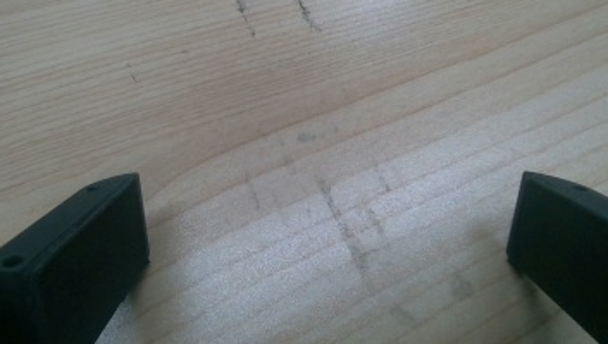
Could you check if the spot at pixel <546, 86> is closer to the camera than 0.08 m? No.
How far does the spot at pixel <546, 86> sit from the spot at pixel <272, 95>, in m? 0.090
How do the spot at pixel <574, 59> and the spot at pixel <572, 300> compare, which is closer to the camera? spot at pixel <572, 300>
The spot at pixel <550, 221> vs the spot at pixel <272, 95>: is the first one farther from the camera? No.
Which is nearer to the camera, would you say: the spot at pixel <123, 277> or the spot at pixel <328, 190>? spot at pixel <123, 277>
